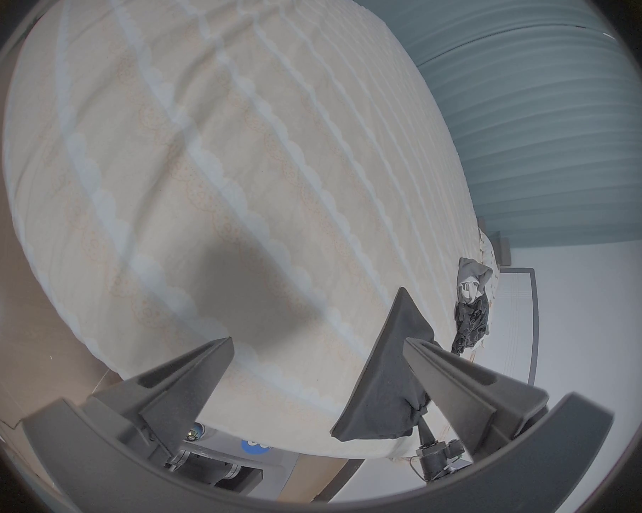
**Question:** distance from camera to point (424, 273) (cm)? Answer in a sentence.
**Answer:** That's 33.5 cm.

**Question:** Distance between point (407, 315) and point (459, 233) please
(in cm) Answer in a sentence.
**Answer:** It's about 53.5 cm.

**Question:** How far apart, point to point, are point (425, 208) and point (468, 240) (cm)? Tell me briefly.
**Answer:** About 61.1 cm apart.

**Question:** Looking at this photo, what's the depth of point (377, 123) (cm)? Tell me briefly.
**Answer:** Roughly 26.0 cm.

**Question:** How much further from the lens than point (263, 305) is point (425, 208) (cm)? Tell me briefly.
**Answer:** Something like 22.3 cm.

**Question:** Compare the depth of point (468, 240) and point (459, 233). Which is farther? Answer in a sentence.
**Answer:** I think point (468, 240).

**Question:** What's the depth of point (407, 315) in this frame (cm)? Tell me briefly.
**Answer:** 26.0 cm, roughly.

